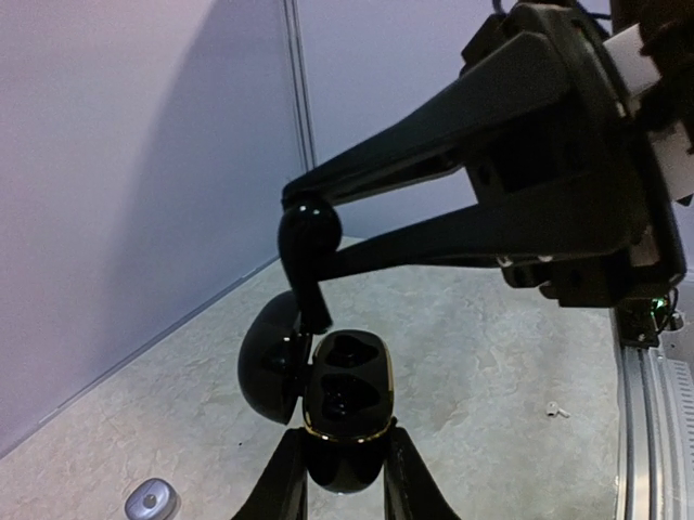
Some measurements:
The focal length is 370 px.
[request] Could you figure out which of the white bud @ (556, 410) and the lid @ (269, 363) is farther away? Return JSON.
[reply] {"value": "white bud"}
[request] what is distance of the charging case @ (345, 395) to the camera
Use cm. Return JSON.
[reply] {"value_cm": 8.9}
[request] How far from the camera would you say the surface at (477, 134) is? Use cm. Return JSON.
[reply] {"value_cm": 8.0}
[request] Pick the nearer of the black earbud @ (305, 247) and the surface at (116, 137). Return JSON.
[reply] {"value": "black earbud @ (305, 247)"}
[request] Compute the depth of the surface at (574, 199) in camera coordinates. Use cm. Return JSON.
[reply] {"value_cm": 7.4}
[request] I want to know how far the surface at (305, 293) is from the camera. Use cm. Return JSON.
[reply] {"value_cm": 8.6}
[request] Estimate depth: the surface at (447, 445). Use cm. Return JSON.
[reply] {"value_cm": 35.9}
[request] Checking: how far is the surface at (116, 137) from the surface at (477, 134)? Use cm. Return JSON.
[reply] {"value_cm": 61.2}
